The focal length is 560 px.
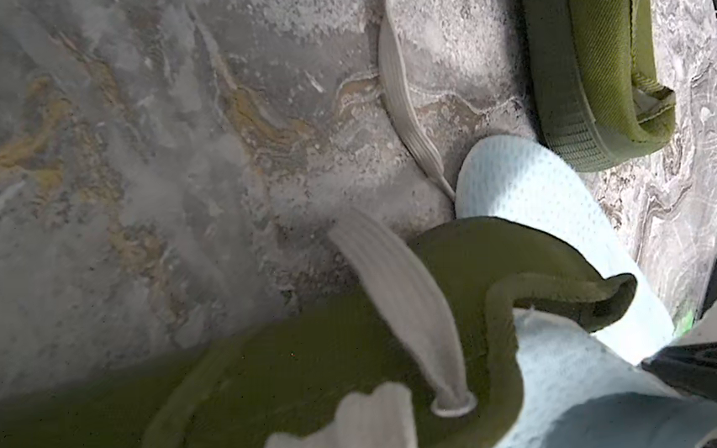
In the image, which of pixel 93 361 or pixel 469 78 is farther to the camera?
pixel 469 78

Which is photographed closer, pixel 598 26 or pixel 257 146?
pixel 257 146

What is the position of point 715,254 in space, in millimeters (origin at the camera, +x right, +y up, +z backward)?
(324, -23, -460)

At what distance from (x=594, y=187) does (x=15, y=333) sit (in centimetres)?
28.0

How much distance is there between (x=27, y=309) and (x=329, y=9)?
4.81 inches

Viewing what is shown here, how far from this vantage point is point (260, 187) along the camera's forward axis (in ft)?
0.59

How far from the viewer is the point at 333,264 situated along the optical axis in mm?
193

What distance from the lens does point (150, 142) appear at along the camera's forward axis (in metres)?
0.16

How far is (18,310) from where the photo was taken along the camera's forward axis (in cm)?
14.1

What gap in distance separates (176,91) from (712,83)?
1.607ft

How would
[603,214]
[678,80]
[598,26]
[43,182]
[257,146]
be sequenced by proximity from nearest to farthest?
[43,182] < [257,146] < [598,26] < [603,214] < [678,80]

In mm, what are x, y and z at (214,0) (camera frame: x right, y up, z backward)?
(-37, 57, -178)

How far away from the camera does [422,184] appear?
22.4 centimetres

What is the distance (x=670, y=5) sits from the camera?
41.3 cm

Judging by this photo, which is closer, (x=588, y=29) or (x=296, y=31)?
(x=296, y=31)

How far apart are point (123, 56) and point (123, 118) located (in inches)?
0.56

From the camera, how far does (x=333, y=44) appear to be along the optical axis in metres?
0.20

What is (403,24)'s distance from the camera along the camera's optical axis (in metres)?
0.22

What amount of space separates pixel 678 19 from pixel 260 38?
0.39m

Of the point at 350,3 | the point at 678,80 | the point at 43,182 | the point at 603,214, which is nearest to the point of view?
the point at 43,182

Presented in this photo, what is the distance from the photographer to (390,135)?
216 millimetres

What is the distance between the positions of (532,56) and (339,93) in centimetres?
11.6

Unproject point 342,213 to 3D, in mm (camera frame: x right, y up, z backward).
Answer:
(-4, 3, -198)
